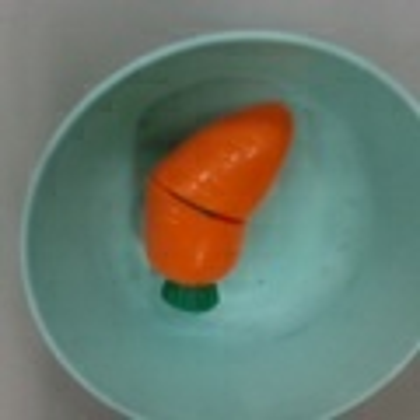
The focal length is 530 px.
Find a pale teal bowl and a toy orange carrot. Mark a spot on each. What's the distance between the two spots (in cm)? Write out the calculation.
Pale teal bowl: at (320, 309), depth: about 20.4 cm
Toy orange carrot: at (201, 197), depth: about 16.2 cm
Offset across the image: about 6.0 cm
Depth offset = 20.4 - 16.2 = 4.2 cm
Distance = sqrt(offset across the image^2 + depth offset^2) = sqrt(6.0^2 + 4.2^2) = 7.3 cm
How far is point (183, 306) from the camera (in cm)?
18.4
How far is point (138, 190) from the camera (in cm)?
19.5
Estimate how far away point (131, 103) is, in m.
0.167
